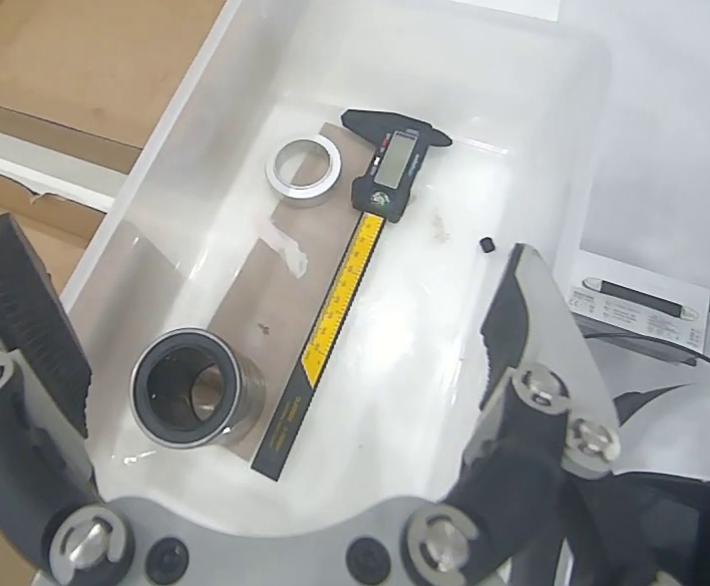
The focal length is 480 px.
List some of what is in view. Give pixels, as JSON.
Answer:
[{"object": "black cylindrical bushing", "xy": [195, 389]}, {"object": "silver ring", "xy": [302, 172]}]

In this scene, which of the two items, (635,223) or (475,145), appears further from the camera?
(635,223)

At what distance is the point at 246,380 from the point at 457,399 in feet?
0.395

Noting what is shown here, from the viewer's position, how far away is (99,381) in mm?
237

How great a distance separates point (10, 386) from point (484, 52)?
26.5cm

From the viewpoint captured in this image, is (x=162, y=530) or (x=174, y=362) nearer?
(x=162, y=530)

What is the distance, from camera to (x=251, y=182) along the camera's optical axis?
31.2cm

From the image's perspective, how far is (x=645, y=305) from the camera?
0.956 meters

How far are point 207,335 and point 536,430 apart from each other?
15.6 cm

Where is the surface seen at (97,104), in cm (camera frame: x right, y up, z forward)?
(-19.6, 14.3, 32.7)

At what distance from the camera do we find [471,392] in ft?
0.929

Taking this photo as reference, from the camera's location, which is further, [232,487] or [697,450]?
[697,450]

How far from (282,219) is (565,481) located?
24.1 cm

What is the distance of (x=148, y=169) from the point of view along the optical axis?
213 mm

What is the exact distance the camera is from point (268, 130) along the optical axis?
1.062 ft

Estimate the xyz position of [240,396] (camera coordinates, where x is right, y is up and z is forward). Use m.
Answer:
(-0.049, -0.045, 0.209)

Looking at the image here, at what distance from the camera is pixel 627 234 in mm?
1073

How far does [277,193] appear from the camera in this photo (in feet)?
1.019
